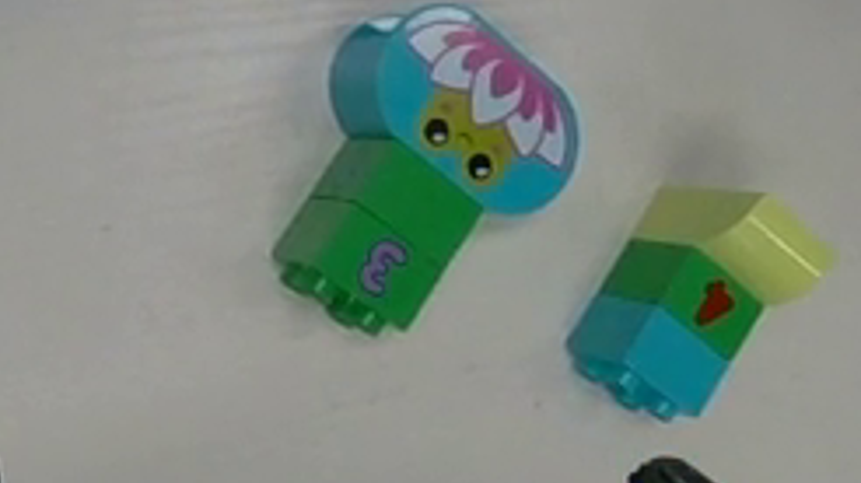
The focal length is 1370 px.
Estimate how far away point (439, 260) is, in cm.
34.8
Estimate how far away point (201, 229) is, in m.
0.355
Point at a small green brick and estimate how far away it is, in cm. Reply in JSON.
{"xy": [670, 278], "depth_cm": 37.8}
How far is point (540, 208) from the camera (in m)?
0.392
